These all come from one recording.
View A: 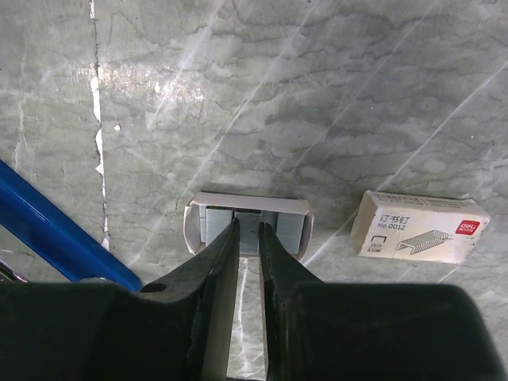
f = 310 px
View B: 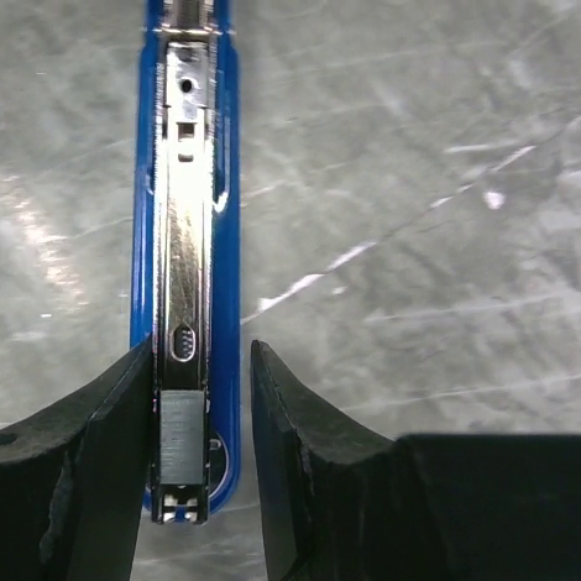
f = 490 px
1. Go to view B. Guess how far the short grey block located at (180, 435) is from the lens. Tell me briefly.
I'd say 13.3 centimeters.
